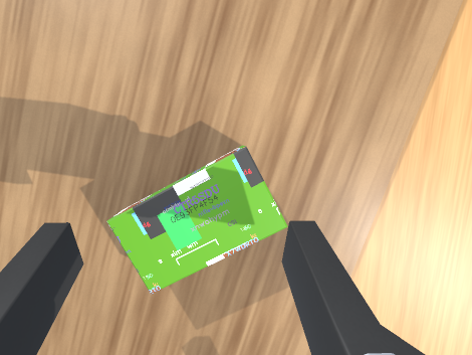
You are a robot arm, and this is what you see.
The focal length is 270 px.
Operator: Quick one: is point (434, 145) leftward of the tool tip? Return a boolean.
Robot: False
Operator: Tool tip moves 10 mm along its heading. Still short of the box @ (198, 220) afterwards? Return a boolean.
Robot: True
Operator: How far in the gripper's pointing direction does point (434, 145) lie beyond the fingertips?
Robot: ~5.3 cm
